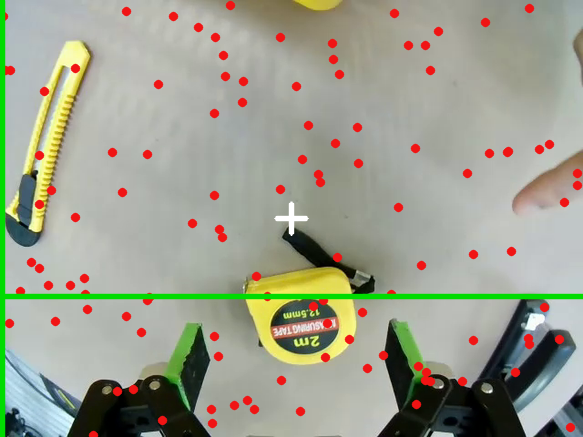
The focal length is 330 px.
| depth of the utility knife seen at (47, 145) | 16.1cm |
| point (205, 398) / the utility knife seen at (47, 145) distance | 21.2cm |
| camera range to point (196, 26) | 15.3cm |
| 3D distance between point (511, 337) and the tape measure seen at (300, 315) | 17.0cm |
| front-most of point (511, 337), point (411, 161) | point (411, 161) |
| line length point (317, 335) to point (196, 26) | 18.9cm |
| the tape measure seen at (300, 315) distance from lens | 18.1cm |
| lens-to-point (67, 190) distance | 17.8cm |
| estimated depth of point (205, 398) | 22.8cm |
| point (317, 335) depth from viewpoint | 18.5cm |
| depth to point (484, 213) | 18.6cm |
